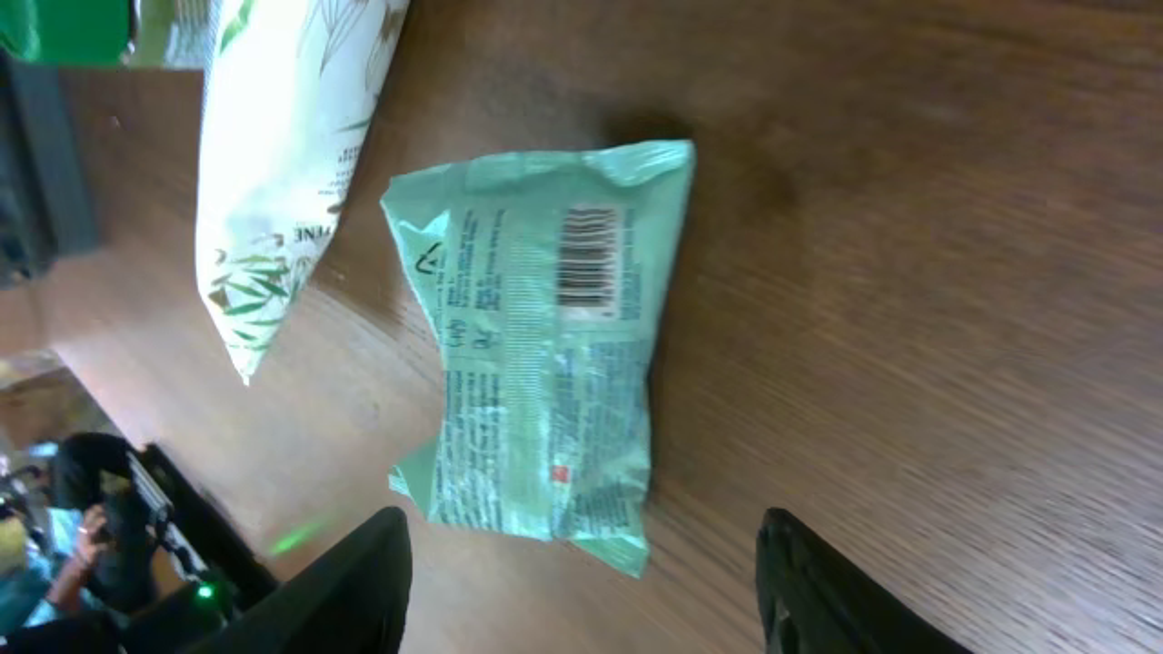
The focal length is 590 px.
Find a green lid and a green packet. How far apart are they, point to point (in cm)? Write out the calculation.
Green lid: at (66, 33), depth ≈ 16.6 cm
Green packet: at (535, 233), depth ≈ 13.7 cm
Offset in the image plane ≈ 14.8 cm
Depth offset = 16.6 − 13.7 = 2.9 cm
Total distance = √(offset in the image plane² + depth offset²) = √(14.8² + 2.9²) = 15.1 cm
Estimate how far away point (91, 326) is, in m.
0.615
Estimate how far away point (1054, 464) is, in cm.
11.7
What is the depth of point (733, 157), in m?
0.138
